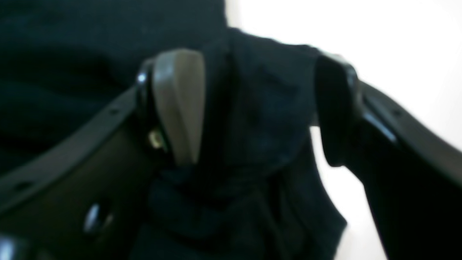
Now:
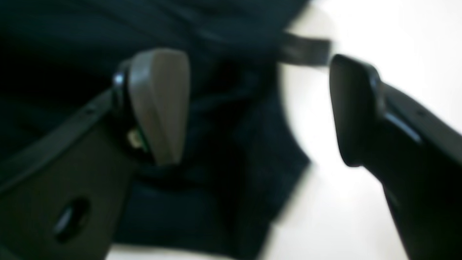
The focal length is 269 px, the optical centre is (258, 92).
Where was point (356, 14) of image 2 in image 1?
[258, 11]
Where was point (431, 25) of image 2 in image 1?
[327, 15]
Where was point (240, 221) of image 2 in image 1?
[150, 203]
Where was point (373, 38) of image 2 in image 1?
[276, 30]
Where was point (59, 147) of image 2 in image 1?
on the gripper
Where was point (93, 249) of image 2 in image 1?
on the gripper
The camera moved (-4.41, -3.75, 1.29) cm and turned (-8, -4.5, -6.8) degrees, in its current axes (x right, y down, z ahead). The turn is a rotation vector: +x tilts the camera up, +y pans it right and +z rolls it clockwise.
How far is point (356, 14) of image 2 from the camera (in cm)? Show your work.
Match in image 1: (258, 11)
Lens distortion: small
Corrected for the turn = (258, 11) rotated by (8, 4.5, 6.8) degrees = (292, -31)
Parallax in x = 292 − 356 = -64 px
Pixels from centre = 292 − 258 = 34 px
Depth = (focal length × move right − pixels from centre × move ahead) / parallax = (269 × (-4.41) − 34 × 1.29) / (-64) = (-1186.29 − 43.86) / (-64) = -1230.15 / (-64) = 19.2 cm
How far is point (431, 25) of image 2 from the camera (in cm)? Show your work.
Match in image 1: (327, 15)
Lens distortion: small
Corrected for the turn = (327, 15) rotated by (8, 4.5, 6.8) degrees = (366, -19)
Parallax in x = 366 − 431 = -65 px
Pixels from centre = 366 − 258 = 108 px
Depth = (focal length × move right − pixels from centre × move ahead) / parallax = (269 × (-4.41) − 108 × 1.29) / (-65) = (-1186.29 − 139.32) / (-65) = -1325.61 / (-65) = 20.4 cm
